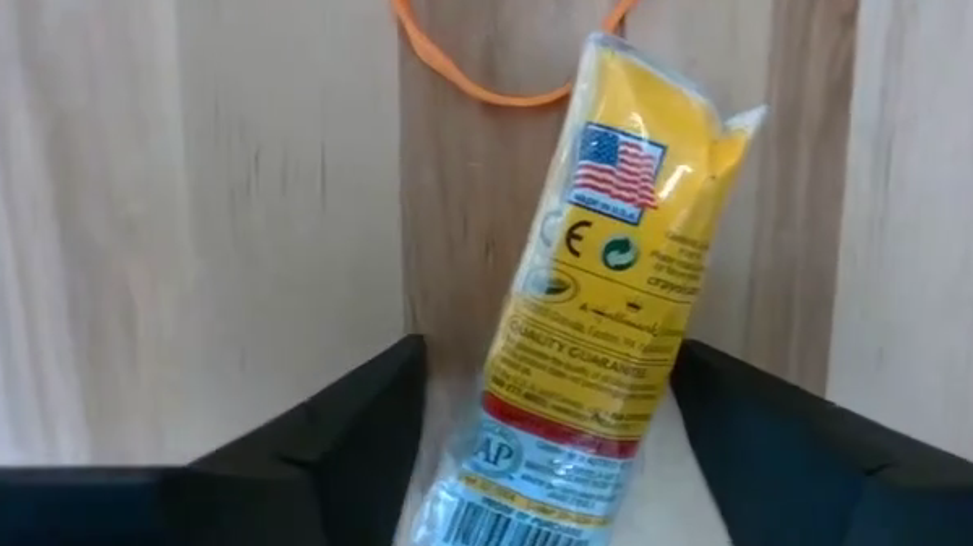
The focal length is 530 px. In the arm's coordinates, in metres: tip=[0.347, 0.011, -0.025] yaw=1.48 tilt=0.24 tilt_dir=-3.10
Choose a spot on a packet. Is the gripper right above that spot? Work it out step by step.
Packet: at (607, 292)
Where the gripper would land: (553, 370)
Offset right in the picture ≈ 0.007 m
Offset up in the picture ≈ 0.020 m
Picture right, in the arm's axes = (cos(yaw), sin(yaw)) = (cos(1.48), sin(1.48)) = (0.091, 0.996)
Picture up, in the arm's axes = (-sin(yaw), cos(yaw)) = (-0.996, 0.091)
Move = offset right × picture right + offset up × picture up = 0.007 × (0.091, 0.996) + 0.020 × (-0.996, 0.091) = (-0.019, 0.009) m
Target = tip + move = (0.347, 0.011) + (-0.019, 0.009) = (0.328, 0.020) m
Distance to move = √((-0.019)² + 0.009²) = 0.021 m
Lined up (within 0.02 m)? 0.021 ≥ 0.02, so no
